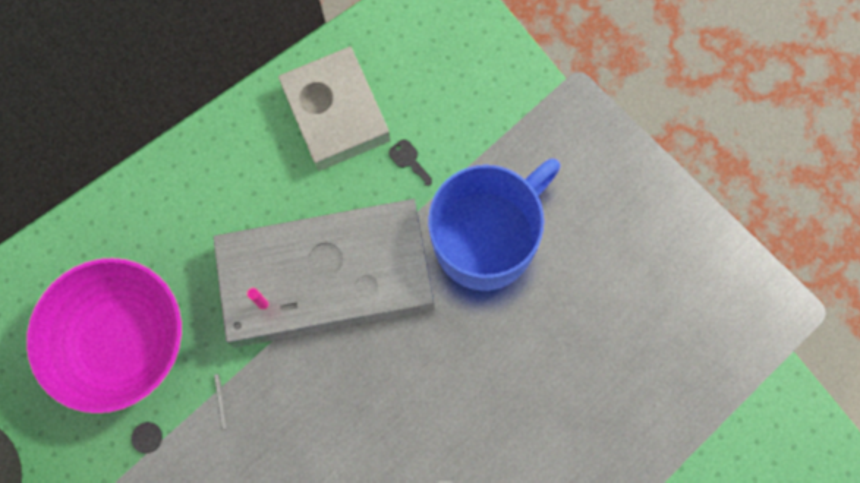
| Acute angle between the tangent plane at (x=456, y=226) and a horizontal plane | 0° |
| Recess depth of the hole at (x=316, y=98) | 0.019 m |
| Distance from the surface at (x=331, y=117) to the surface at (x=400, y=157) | 0.061 m |
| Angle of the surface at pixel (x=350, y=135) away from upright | 90° |
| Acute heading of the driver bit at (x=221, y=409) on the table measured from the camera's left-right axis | 78° |
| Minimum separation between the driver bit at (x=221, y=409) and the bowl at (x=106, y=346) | 0.033 m |
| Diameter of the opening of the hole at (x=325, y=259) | 0.025 m |
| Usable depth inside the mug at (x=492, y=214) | 0.063 m |
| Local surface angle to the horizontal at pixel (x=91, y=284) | 57° |
